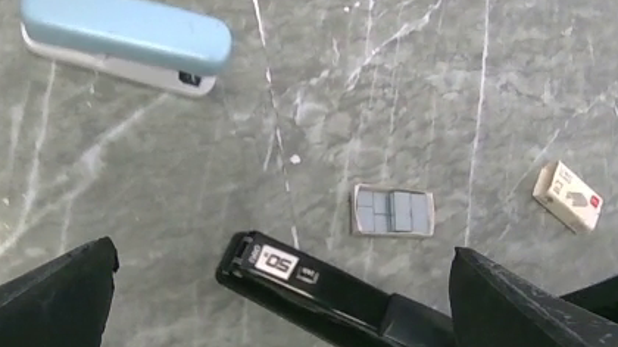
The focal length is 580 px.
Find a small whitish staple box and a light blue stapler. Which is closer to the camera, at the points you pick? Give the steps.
Small whitish staple box: pixel (568, 199), depth ≈ 44.0 cm
Light blue stapler: pixel (111, 33), depth ≈ 28.5 cm
Comparison: 28.5 < 44.0
Answer: light blue stapler
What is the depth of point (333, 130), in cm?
38.0
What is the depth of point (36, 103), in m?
0.30
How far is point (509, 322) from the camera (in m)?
0.11
